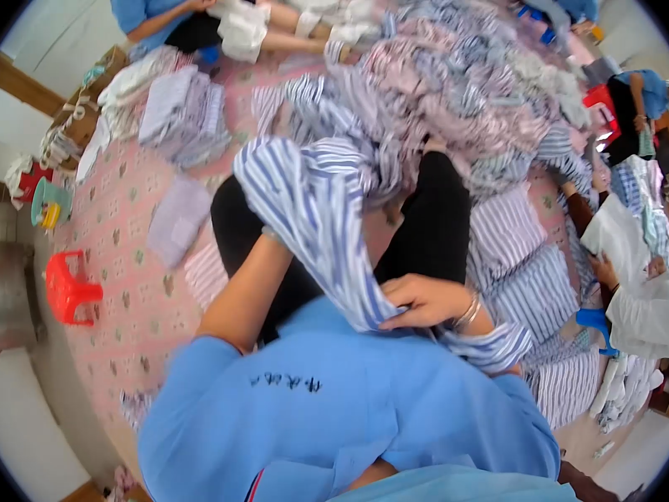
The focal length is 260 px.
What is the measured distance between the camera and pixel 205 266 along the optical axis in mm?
799

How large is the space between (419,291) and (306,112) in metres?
0.635

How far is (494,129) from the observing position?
24.63 inches

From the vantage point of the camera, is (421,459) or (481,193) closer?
(421,459)

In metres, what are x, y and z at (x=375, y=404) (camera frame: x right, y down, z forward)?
(0.036, 0.134, 0.193)

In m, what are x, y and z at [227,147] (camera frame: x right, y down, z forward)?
(-0.405, -0.390, 0.854)

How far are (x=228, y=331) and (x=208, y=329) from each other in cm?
3.4

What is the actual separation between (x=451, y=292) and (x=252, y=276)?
0.271m

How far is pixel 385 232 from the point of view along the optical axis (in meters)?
0.841

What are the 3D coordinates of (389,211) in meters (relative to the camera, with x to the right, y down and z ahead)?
(0.179, -0.130, 0.821)

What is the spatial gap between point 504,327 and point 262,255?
384 millimetres

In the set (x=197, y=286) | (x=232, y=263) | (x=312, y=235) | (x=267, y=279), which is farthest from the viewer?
(x=197, y=286)

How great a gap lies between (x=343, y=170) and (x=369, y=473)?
365 millimetres

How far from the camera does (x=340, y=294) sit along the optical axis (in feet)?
1.008

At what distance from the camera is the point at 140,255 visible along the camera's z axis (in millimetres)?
834

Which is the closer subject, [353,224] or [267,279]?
[353,224]

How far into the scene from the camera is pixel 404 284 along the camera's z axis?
0.308 meters

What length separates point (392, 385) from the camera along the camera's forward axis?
0.213m

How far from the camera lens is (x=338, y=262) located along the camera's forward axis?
1.017 feet

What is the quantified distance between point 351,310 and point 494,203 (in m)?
0.698

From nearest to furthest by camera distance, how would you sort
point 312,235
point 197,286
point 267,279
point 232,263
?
point 312,235, point 267,279, point 232,263, point 197,286

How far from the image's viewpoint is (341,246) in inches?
12.19
